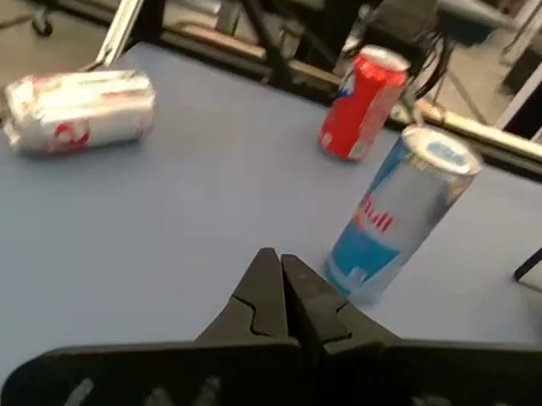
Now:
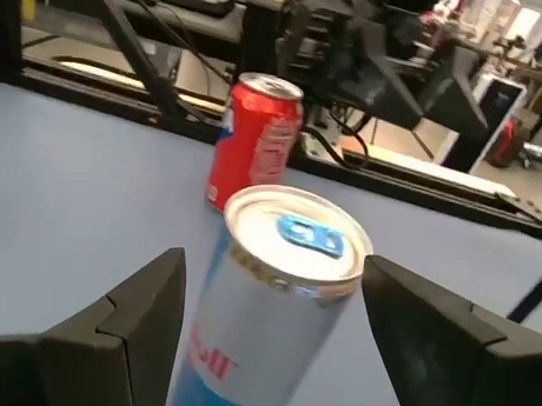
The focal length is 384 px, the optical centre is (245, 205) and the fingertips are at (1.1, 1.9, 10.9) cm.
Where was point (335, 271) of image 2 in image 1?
[463, 170]
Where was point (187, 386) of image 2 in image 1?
[352, 242]
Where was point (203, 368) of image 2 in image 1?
[370, 227]
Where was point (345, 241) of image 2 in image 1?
[466, 158]
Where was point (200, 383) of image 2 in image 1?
[365, 237]
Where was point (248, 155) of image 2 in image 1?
[361, 113]
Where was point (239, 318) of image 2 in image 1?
[405, 195]
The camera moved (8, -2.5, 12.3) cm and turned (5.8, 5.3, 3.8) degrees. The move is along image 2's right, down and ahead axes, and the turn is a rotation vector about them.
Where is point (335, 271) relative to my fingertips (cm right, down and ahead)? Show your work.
Match in image 1: (463, 170)
Lens distortion: small
Without the rotation = (463, 170) rotated by (-5.8, -5.3, -3.8) degrees = (416, 197)
Shift in x = 416 - 335 = 81 px
Pixels from centre = 416 - 245 = 171 px
Depth = (focal length * move right - pixels from centre * move ahead) / shift = (384 * 8 - 171 * 12.3) / 81 = (3072 - 2103.3) / 81 = 968.7 / 81 = 12.0 cm
Right of the camera = (x - centre x) * depth / focal length = (335 - 245) * 12.0 / 384 = 2.8 cm
Down from the camera = (y - centre y) * depth / focal length = (271 - 205) * 12.0 / 384 = 2.1 cm
Offset = (right, down, depth) - fingertips = (2.8, 2.1, 12.0) - (1.1, 1.9, 10.9) = (1.7, 0.2, 1.1) cm
Would the fingertips close on that exact spot? maybe
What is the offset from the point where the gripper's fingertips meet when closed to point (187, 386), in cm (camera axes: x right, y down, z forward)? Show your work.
Match in image 1: (352, 242)
Lens distortion: small
Without the rotation = (352, 242) rotated by (-5.8, -5.3, -3.8) degrees = (319, 275)
Shift in x = 319 - 187 = 132 px
Pixels from centre = 319 - 245 = 74 px
Depth = (focal length * move right - pixels from centre * move ahead) / shift = (384 * 8 - 74 * 12.3) / 132 = (3072 - 910.2) / 132 = 2161.8 / 132 = 16.4 cm
Right of the camera = (x - centre x) * depth / focal length = (187 - 245) * 16.4 / 384 = -2.5 cm
Down from the camera = (y - centre y) * depth / focal length = (386 - 205) * 16.4 / 384 = 7.7 cm
Offset = (right, down, depth) - fingertips = (-2.5, 7.7, 16.4) - (1.1, 1.9, 10.9) = (-3.6, 5.8, 5.5) cm
Would the fingertips close on that exact spot? no
